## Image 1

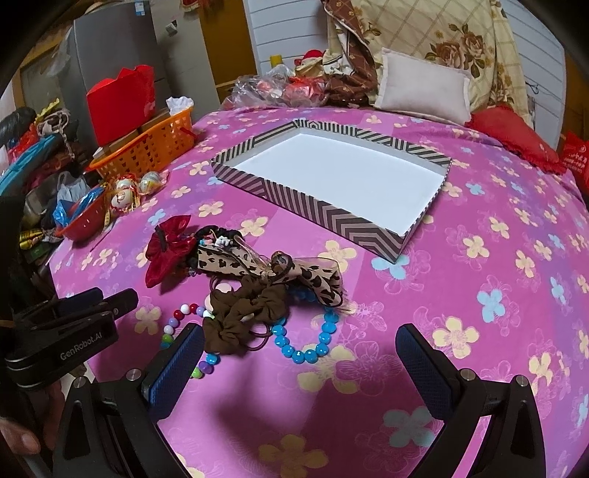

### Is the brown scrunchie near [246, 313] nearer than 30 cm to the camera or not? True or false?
true

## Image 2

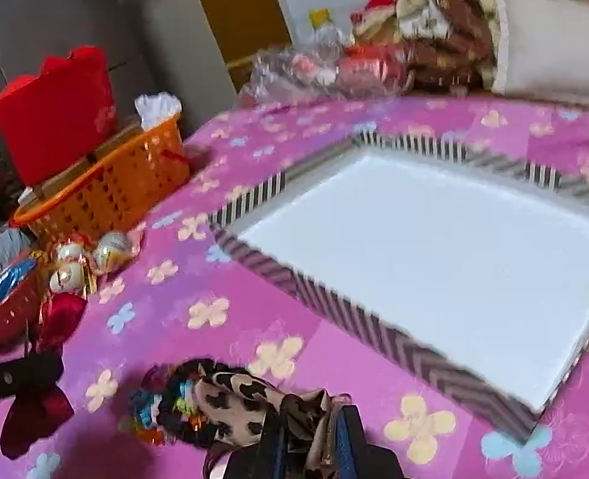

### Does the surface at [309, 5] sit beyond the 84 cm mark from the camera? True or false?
true

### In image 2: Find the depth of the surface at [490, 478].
around 13.0 cm

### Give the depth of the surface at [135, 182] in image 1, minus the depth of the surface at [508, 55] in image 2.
-33.2 cm

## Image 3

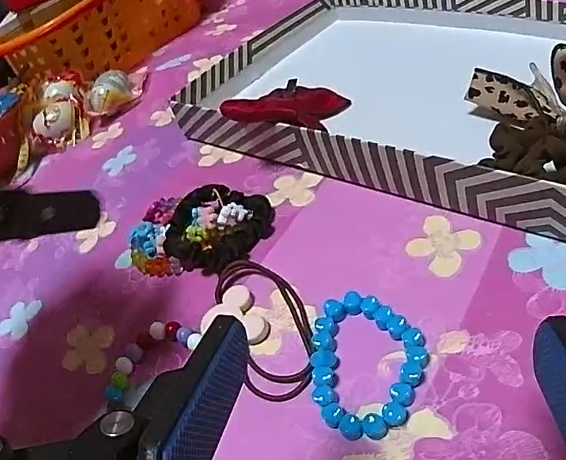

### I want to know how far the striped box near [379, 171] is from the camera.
around 26.1 cm

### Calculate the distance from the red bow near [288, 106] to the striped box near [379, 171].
around 7.4 cm

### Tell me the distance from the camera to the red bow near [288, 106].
around 29.4 cm

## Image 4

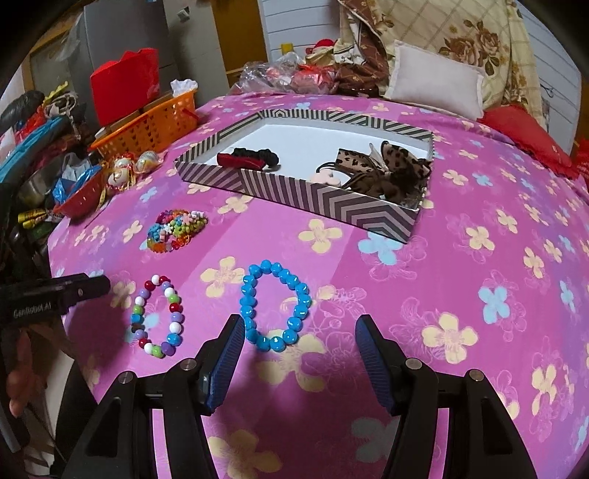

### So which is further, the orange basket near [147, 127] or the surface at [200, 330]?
the orange basket near [147, 127]

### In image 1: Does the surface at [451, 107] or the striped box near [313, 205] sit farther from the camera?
the surface at [451, 107]

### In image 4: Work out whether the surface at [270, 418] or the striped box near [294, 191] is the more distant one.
the striped box near [294, 191]

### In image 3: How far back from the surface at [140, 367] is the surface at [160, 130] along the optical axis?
around 19.2 cm

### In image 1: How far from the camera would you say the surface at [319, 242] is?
around 23.2 cm

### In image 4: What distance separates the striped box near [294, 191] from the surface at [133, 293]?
around 18.7 cm

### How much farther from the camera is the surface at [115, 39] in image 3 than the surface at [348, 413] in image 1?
43.7 cm

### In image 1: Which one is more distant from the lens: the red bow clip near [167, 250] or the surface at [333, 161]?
the surface at [333, 161]

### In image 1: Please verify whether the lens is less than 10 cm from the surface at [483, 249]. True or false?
false

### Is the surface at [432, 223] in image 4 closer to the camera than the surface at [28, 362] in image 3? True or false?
true

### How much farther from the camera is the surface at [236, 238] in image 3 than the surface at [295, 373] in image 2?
5.2 cm

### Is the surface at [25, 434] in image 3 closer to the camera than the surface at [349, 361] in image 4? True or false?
false

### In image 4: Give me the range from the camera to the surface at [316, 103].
around 50.3 cm

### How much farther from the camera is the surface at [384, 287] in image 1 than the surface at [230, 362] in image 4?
9.7 cm

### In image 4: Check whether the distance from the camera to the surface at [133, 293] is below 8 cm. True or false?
false

